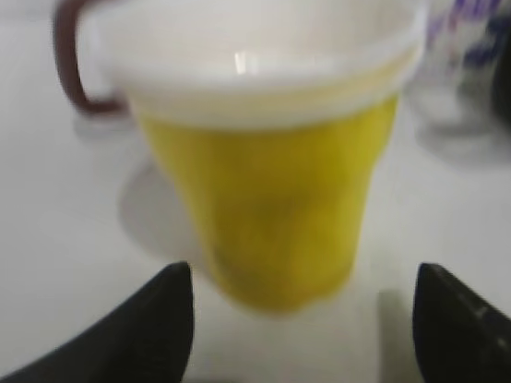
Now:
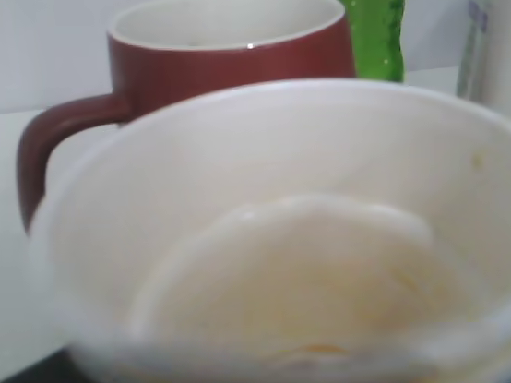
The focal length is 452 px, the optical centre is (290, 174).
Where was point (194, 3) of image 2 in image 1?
out of view
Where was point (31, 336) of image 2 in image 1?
[69, 167]
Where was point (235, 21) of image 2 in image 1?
out of view
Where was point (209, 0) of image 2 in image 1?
out of view
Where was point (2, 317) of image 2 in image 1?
[42, 157]
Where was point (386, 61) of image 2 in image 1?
out of view
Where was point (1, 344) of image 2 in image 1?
[46, 172]
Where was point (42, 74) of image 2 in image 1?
out of view
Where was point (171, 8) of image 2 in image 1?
out of view
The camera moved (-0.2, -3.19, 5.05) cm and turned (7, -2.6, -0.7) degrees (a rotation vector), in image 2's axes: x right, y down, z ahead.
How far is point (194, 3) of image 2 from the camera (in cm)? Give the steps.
Match in image 1: out of view, so can't triangulate
Estimated depth ~ 17.7 cm
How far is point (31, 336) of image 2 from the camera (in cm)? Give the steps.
Match in image 1: (69, 167)
Lens distortion: small
Corrected for the turn = (69, 167) rotated by (-7, 2.6, 0.7) degrees = (93, 219)
Shift in y = 219 - 336 = -117 px
Pixels from centre = 219 - 174 = 45 px
Depth = (focal length * move down - pixels from centre * move ahead) / shift = (452 * (-3.19) - 45 * 5.05) / (-117) = (-1441.88 - 227.25) / (-117) = -1669.13 / (-117) = 14.3 cm
